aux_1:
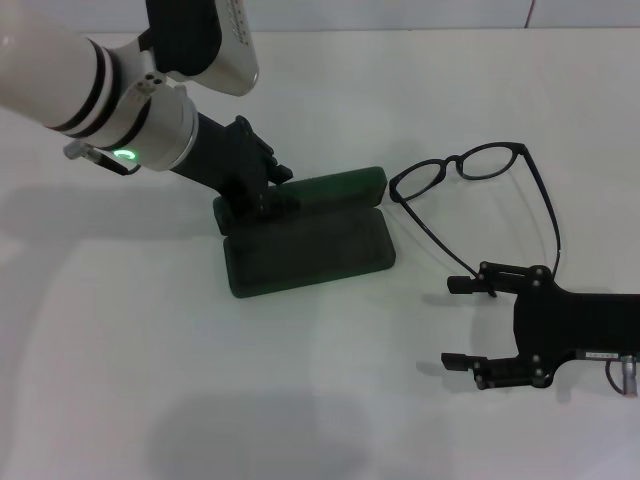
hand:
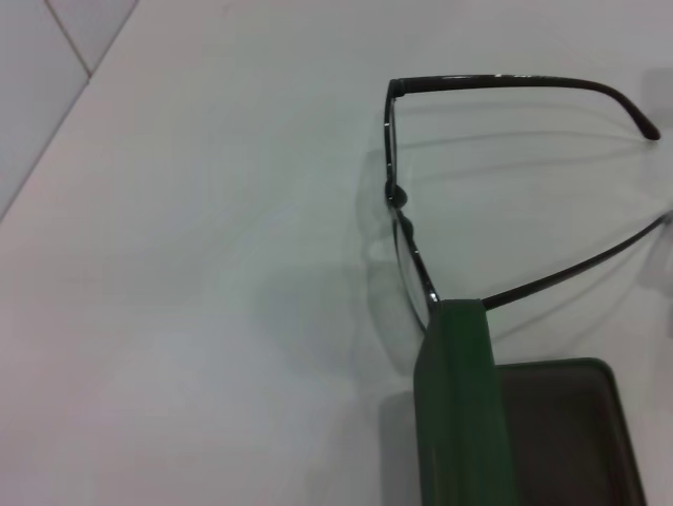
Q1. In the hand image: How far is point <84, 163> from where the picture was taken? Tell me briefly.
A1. Roughly 40.6 cm from the viewpoint.

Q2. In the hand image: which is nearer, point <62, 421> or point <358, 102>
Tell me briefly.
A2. Point <62, 421> is closer.

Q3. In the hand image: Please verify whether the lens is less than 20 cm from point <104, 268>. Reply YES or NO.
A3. NO

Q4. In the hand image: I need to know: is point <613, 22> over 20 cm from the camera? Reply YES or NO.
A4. YES

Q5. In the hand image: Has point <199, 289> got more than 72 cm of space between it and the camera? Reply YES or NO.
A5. NO

